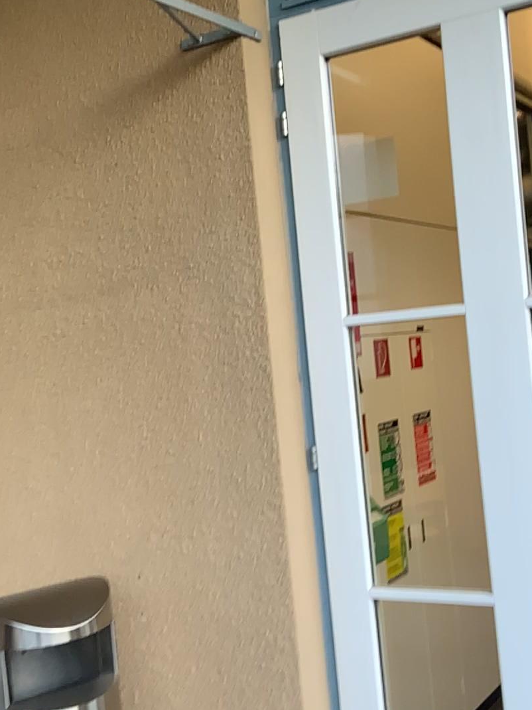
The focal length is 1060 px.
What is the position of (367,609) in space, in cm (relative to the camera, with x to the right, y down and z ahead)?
(30, 74, 311)

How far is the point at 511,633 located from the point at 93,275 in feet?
5.29

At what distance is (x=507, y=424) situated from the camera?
2819mm

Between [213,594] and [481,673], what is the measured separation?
65.4 inches

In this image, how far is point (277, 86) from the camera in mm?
3096

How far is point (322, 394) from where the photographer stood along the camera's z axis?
303 centimetres

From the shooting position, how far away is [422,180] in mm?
4616

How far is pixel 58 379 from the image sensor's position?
338 cm

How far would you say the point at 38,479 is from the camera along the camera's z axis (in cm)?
343

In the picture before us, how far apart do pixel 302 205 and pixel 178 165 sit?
1.28ft

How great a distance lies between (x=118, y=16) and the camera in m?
3.20

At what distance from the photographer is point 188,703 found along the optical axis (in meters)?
3.18

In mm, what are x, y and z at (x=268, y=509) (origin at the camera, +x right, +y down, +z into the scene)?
(6, 437, 3013)

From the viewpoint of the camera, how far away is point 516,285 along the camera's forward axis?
9.18 feet

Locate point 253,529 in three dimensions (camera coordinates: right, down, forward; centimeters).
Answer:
(-4, 50, 304)
